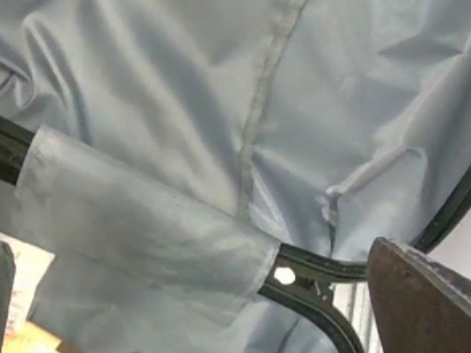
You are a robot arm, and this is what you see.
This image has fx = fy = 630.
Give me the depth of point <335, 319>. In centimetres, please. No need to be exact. About 50 cm
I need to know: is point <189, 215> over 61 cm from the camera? No
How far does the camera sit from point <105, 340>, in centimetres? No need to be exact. About 52 cm
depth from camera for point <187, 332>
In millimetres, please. About 530 mm
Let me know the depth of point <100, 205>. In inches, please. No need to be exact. About 18 in
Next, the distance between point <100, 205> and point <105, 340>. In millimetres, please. About 129 mm
